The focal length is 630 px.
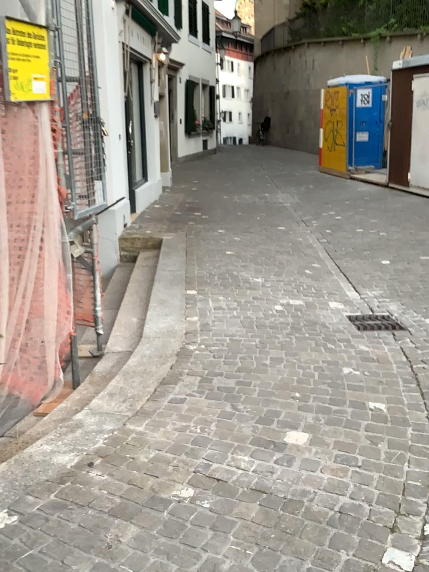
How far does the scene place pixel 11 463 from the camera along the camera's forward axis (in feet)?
9.36

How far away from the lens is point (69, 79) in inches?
159

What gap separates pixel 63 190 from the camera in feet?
13.1

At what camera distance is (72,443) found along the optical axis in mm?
3012

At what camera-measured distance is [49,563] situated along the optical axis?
2205 millimetres

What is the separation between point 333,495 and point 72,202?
2.52 m

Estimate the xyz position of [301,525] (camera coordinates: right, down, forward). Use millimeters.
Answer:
(334, 916, 2406)

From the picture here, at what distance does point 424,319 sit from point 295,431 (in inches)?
82.8

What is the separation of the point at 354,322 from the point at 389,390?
3.84 ft

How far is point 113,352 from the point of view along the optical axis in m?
4.43

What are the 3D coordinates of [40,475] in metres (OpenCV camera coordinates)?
(-0.74, 0.81, 2.73)

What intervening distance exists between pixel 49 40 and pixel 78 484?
2.46m

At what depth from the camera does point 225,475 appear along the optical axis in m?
2.72

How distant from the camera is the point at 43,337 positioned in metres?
3.99

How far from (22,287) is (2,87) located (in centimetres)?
113

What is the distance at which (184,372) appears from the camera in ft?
12.5

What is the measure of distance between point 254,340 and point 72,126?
73.4 inches

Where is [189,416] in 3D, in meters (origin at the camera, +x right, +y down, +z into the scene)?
(-0.13, 0.67, 3.25)
